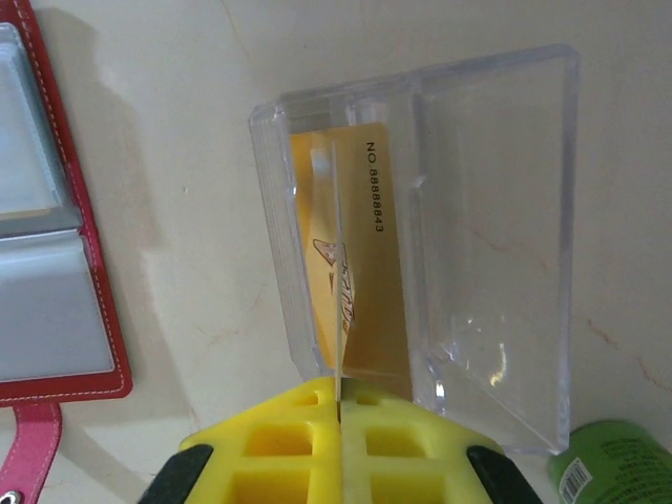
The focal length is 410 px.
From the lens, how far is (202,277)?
0.549 feet

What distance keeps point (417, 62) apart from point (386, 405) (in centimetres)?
11.6

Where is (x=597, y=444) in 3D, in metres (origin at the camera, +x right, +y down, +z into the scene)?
(0.108, 0.079, 0.166)

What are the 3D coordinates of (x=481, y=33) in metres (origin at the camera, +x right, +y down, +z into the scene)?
(0.050, -0.074, 0.138)

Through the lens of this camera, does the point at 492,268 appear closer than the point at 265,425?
No

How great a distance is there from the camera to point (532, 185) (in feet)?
0.497

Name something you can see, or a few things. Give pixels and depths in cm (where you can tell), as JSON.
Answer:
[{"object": "orange card", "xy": [368, 263], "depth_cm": 11.0}, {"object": "clear box", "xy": [504, 210]}, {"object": "thin card", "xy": [331, 263], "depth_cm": 11.5}]

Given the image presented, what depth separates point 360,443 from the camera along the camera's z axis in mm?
64

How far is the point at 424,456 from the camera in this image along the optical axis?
0.069 meters

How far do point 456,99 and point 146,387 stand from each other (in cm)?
17.5

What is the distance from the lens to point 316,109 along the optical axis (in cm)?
14.5

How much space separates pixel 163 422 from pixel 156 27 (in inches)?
6.45

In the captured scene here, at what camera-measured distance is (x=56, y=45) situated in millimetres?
145

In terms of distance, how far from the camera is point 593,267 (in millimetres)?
159

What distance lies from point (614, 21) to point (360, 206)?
0.111 meters

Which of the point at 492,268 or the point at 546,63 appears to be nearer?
the point at 546,63

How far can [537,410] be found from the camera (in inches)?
6.80

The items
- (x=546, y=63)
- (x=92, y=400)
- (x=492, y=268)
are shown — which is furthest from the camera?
(x=92, y=400)
